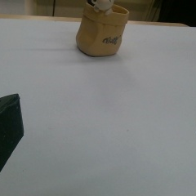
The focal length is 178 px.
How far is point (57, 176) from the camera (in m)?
0.144
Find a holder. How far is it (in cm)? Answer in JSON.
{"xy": [102, 30], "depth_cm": 28.7}
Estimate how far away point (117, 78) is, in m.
0.275
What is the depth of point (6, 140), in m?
0.076
